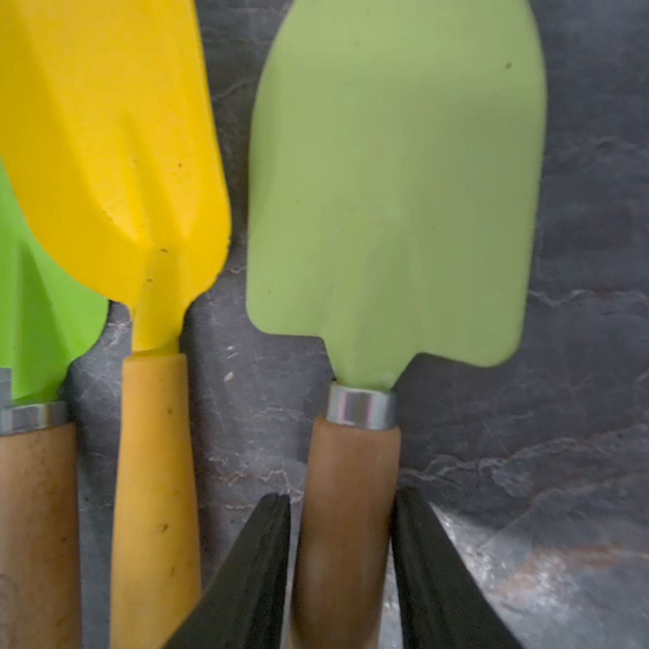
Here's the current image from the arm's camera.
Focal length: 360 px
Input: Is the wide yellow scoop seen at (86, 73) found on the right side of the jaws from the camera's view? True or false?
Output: false
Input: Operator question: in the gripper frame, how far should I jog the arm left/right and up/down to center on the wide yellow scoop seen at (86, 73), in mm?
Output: left: 71, up: 99
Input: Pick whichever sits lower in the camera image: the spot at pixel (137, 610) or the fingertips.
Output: the spot at pixel (137, 610)
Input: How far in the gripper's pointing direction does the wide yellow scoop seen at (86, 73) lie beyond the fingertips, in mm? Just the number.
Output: 54
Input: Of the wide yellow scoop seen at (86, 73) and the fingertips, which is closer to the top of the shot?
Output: the wide yellow scoop seen at (86, 73)
